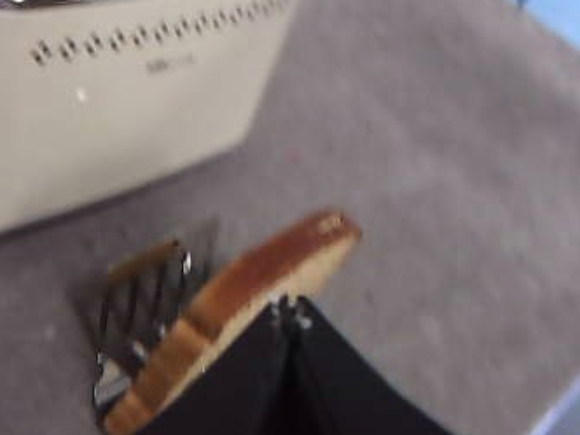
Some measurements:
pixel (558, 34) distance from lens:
91.1 centimetres
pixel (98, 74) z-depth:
39.5 centimetres
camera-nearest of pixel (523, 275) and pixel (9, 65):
pixel (9, 65)
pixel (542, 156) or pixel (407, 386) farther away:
pixel (542, 156)
